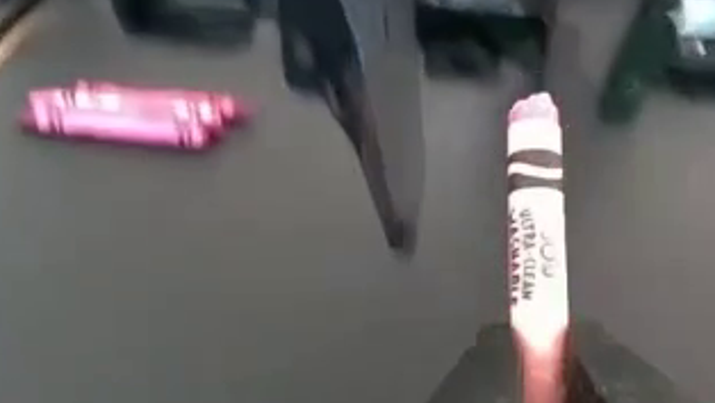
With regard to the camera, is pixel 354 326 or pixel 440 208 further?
pixel 440 208

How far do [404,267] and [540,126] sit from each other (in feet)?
0.748

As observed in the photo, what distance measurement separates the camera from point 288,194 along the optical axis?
0.371m

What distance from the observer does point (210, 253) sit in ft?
1.102

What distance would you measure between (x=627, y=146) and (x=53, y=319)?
0.317 m

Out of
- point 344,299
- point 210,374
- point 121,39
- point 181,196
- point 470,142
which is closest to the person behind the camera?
point 210,374

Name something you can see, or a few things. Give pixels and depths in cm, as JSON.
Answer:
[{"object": "pink crayon", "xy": [531, 269], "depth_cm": 10.6}]

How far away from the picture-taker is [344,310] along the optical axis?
31.5cm

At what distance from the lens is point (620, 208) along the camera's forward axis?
38.5cm

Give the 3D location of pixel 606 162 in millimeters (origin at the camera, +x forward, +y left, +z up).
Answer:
(417, -145, 23)

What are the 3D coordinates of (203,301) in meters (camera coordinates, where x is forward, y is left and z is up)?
(0.314, 0.061, -0.041)

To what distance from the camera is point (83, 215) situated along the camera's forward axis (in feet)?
1.143

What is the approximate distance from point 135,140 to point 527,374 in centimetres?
32.7

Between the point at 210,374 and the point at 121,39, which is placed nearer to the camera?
the point at 210,374

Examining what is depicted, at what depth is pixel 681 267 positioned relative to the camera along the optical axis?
352mm

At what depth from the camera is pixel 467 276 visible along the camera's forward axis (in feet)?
1.101

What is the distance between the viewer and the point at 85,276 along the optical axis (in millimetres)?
320

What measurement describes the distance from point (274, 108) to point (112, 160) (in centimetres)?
9.2
